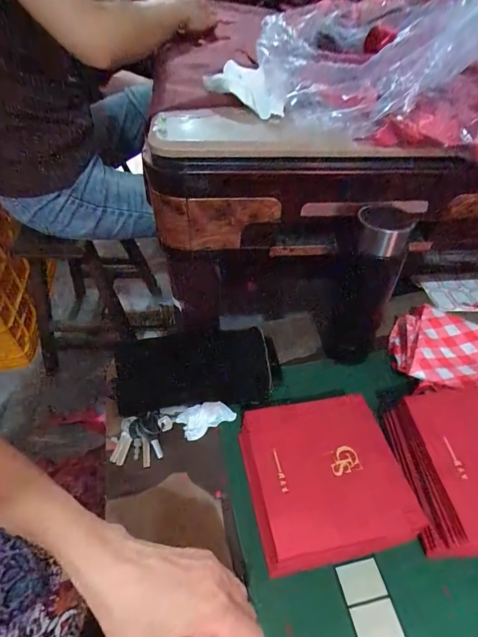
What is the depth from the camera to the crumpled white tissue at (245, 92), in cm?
40.5
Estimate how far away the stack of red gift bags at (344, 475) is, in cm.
36.4
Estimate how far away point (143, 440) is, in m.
0.41
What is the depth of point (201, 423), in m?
0.42
